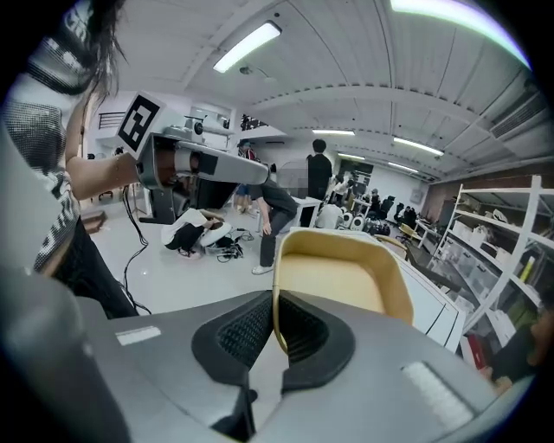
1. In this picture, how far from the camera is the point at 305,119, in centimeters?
The depth is 349.5 cm.
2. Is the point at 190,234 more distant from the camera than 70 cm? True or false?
True
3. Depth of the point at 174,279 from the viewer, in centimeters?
Maybe 105.6 cm.
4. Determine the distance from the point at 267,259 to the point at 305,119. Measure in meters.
They're about 4.363 m apart.
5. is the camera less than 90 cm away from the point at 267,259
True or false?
False
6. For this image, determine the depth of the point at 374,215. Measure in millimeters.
I'd say 3700 mm.
